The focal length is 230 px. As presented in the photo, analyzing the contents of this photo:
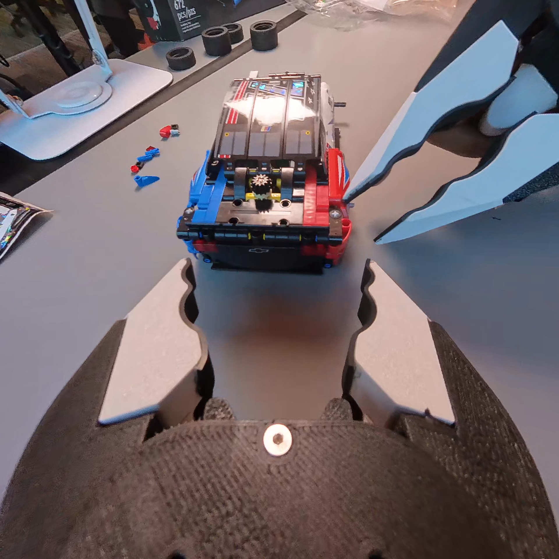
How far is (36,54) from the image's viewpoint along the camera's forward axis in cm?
223.7

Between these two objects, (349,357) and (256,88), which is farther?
(256,88)

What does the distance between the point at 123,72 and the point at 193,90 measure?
13.8 centimetres

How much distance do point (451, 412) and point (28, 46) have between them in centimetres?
413.5

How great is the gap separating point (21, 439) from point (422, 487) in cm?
21.7

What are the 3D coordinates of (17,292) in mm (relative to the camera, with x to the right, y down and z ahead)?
(-216, 11, 193)

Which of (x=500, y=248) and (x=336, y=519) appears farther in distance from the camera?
(x=500, y=248)

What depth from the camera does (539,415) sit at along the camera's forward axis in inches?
5.14

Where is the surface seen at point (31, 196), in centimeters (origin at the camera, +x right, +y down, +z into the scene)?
(-26.3, -8.8, 24.8)

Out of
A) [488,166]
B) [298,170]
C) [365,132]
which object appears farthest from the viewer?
[365,132]

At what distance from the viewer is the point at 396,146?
5.24 inches

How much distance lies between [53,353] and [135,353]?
152 millimetres

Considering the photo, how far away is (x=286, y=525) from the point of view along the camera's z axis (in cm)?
3.9

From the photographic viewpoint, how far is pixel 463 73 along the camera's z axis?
0.118 metres

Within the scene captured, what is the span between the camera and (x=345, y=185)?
0.544 feet

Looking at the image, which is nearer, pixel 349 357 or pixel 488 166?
pixel 349 357

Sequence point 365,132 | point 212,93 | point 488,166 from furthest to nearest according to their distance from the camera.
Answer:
point 212,93, point 365,132, point 488,166

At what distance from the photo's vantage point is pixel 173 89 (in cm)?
33.6

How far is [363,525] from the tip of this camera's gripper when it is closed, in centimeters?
12.7

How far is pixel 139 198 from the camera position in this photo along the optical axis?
23.5 centimetres

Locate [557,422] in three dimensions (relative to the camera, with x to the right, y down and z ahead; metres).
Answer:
(0.152, 0.078, 0.128)

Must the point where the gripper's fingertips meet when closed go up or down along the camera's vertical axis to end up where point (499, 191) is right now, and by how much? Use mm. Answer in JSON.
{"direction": "up", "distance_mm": 31}

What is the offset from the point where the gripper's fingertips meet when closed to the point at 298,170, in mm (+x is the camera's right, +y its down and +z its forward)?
(13, -59, 5)

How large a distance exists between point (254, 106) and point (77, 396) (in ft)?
0.640

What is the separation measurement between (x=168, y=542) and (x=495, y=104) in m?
0.225

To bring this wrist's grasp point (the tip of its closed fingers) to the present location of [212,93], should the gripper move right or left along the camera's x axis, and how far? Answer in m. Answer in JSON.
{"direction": "left", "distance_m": 0.092}

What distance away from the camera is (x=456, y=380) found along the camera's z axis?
0.218 feet
